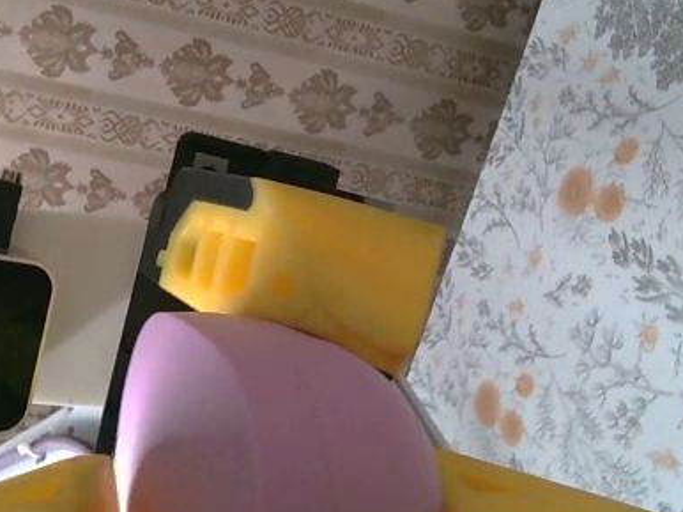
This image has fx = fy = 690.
Q1. State the lateral offset of the pink case located at (282,502) with respect to the gripper tips. Report lengths in cm. Just the number. Count right as positive.
A1. 0.2

